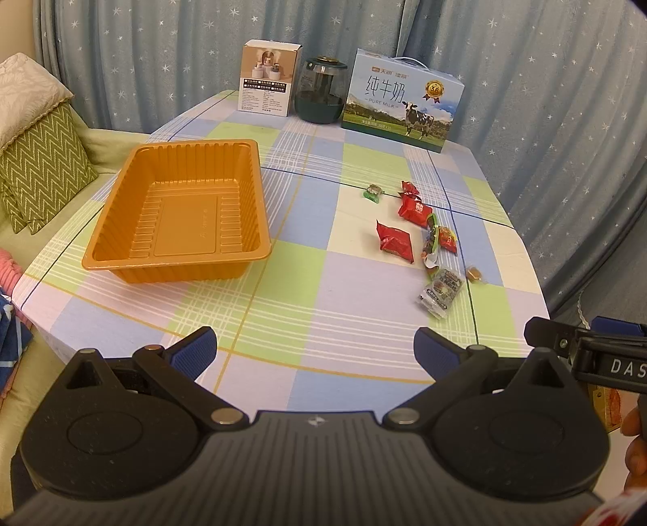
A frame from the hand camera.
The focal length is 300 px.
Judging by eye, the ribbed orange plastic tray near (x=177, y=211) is 42.2 centimeters from the camera.
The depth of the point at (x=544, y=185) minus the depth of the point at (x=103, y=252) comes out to 66.2 centimeters.
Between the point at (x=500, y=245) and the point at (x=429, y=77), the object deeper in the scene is the point at (x=429, y=77).
